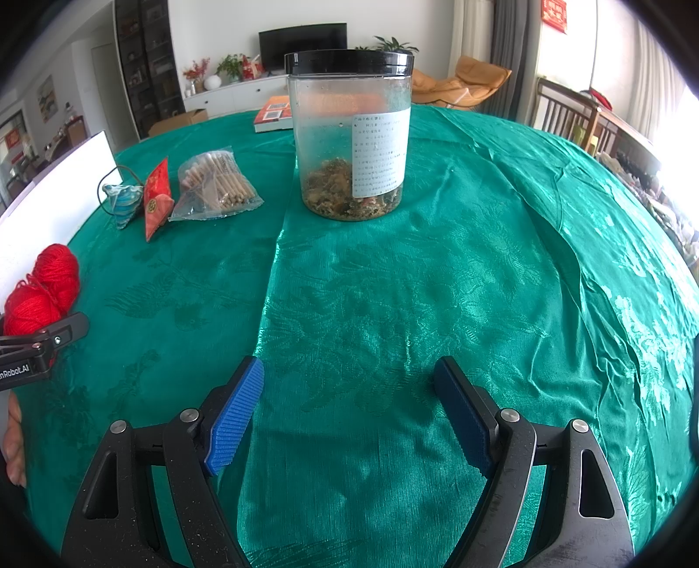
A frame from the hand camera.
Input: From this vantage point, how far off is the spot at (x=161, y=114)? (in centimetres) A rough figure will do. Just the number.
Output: 209
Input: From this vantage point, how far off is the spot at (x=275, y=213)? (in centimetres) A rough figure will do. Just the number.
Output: 20
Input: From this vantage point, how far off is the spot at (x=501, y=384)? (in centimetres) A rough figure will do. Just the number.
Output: 11
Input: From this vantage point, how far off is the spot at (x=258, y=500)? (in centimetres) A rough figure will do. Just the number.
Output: 8
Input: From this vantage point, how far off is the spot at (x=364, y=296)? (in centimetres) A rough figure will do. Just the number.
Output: 14
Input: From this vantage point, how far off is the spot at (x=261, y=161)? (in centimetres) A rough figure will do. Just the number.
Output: 26
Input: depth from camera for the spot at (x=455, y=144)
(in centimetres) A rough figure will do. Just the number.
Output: 29
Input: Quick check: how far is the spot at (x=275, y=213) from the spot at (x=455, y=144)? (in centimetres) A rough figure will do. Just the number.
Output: 25
